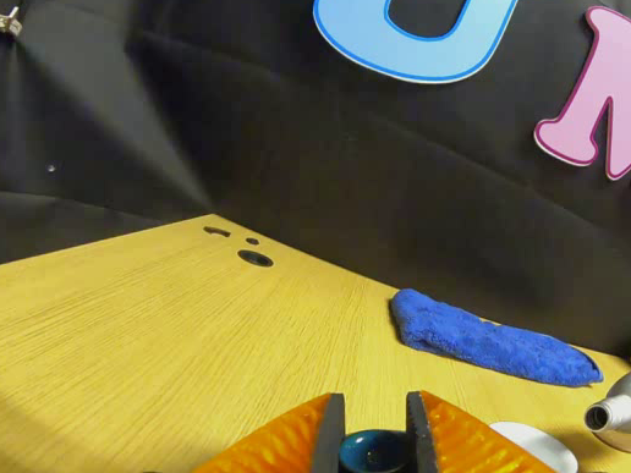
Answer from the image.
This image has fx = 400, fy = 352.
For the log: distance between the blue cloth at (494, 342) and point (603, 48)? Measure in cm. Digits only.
54.8
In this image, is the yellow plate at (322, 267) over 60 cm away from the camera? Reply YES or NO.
not in view
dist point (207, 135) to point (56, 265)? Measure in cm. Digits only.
38.1
